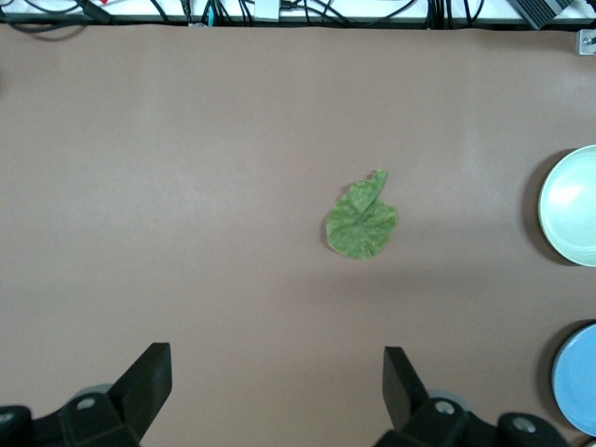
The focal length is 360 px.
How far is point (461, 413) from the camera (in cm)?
10.3
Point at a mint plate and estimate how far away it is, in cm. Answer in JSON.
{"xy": [574, 206], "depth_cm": 60.4}
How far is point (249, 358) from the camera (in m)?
0.591
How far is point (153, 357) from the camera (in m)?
0.140
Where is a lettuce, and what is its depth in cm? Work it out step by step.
Position in the image: (360, 221)
Edges: (340, 197), (390, 232)
Size in pixels = √((390 - 340)² + (232 - 197)²) = 61 px
Actual size ≈ 10.1 cm
Depth = focal length × actual size / size in pixels = 360 × 10.1 / 61 = 59.6 cm
